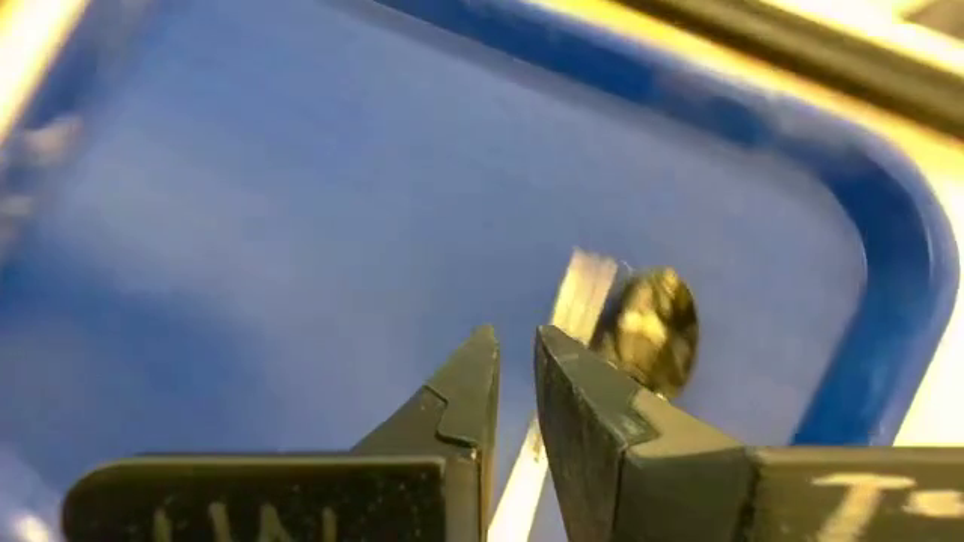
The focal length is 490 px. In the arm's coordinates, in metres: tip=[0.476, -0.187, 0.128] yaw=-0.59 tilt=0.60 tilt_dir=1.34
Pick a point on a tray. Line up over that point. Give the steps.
Tray: pixel (339, 181)
Where the gripper would land: (570, 362)
Offset right in the image ≈ -0.133 m
Offset up in the image ≈ 0.106 m
Image right, in the arm's axes = (cos(yaw), sin(yaw)) = (cos(-0.59), sin(-0.59)) = (0.831, -0.556)
Image up, in the arm's axes = (-sin(yaw), cos(yaw)) = (0.556, 0.831)
Move = offset right × image right + offset up × image up = -0.133 × (0.831, -0.556) + 0.106 × (0.556, 0.831) = (-0.052, 0.162) m
Goal = tip + move = (0.476, -0.187) + (-0.052, 0.162) = (0.424, -0.025) m
Length of the move = √((-0.052)² + 0.162²) = 0.170 m
Lined up already (within 0.02 m)? 0.170 ≥ 0.02, so no
